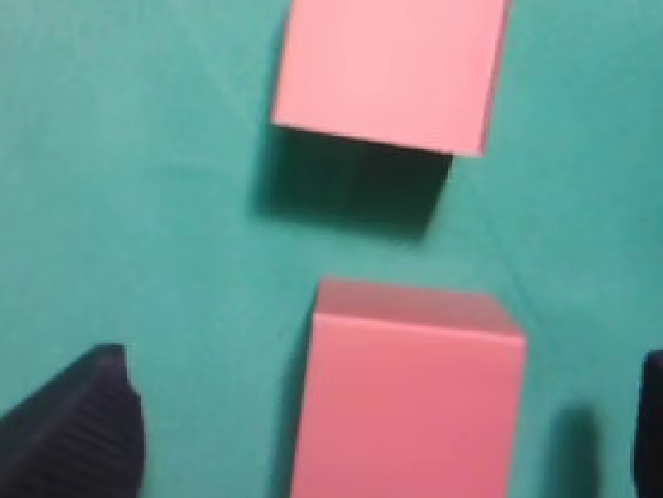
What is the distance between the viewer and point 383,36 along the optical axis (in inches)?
4.45

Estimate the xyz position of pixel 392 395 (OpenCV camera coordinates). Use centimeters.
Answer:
(0.9, 2.1, 12.7)

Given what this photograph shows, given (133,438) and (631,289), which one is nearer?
(133,438)

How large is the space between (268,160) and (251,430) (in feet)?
0.156

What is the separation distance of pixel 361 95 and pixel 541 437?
0.075m

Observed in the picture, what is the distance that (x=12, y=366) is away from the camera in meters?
0.153

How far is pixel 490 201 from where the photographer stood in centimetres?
14.6

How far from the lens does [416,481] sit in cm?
12.8

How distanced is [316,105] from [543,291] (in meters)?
0.058

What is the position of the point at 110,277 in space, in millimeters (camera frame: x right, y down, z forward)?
(-38, 5, 150)

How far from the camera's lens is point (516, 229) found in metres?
0.147

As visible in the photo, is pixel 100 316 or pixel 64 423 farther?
pixel 100 316

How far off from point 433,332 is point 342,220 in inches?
1.21

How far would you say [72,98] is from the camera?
0.477 feet

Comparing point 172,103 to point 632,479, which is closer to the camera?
point 632,479

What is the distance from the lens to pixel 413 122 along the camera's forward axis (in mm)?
116

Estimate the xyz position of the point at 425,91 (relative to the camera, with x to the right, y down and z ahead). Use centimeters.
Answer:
(1.3, -2.2, 11.5)

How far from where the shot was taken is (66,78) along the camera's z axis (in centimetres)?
14.5

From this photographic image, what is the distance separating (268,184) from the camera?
147 mm
